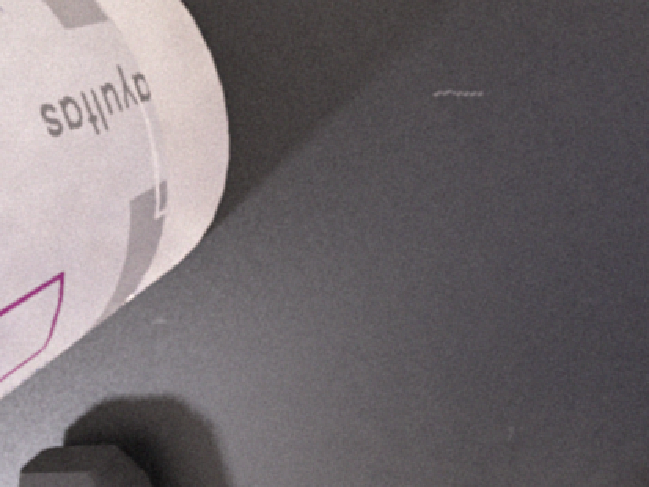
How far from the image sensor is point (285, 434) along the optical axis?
124 mm

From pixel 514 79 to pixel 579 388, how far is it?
0.040 metres

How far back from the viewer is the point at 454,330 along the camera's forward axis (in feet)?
0.357

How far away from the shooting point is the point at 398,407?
0.116 metres

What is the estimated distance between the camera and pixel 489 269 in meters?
0.104

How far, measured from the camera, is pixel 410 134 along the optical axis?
10.2 cm

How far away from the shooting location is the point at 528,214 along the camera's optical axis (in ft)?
0.328

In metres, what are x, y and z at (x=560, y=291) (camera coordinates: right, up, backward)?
(0.028, -0.006, -0.102)

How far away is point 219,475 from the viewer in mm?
131

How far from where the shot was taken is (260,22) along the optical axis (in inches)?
4.06

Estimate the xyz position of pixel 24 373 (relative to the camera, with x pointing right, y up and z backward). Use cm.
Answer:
(-2.8, -1.2, -8.7)

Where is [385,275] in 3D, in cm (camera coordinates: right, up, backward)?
(0.8, -0.4, -10.9)

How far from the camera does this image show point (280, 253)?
0.114 metres
